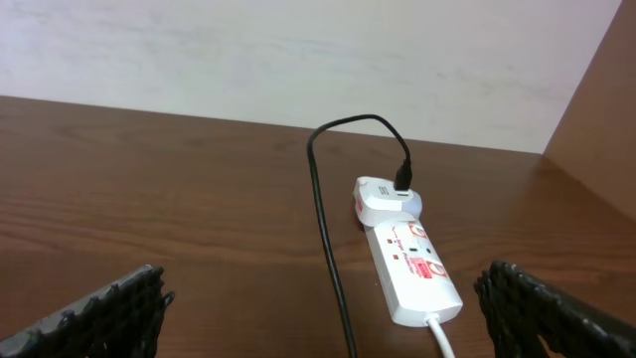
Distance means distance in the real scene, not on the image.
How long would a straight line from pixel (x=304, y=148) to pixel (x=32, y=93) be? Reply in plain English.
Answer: Going straight from pixel (x=304, y=148) to pixel (x=32, y=93) covers 47.8 centimetres.
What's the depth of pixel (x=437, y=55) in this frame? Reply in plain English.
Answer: From the look of it, pixel (x=437, y=55) is 57.1 centimetres from the camera.
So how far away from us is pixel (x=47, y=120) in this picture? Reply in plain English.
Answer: Looking through the camera, pixel (x=47, y=120) is about 51.6 centimetres away.
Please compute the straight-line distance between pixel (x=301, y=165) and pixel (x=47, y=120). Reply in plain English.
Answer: The Euclidean distance from pixel (x=301, y=165) to pixel (x=47, y=120) measures 42.0 centimetres.
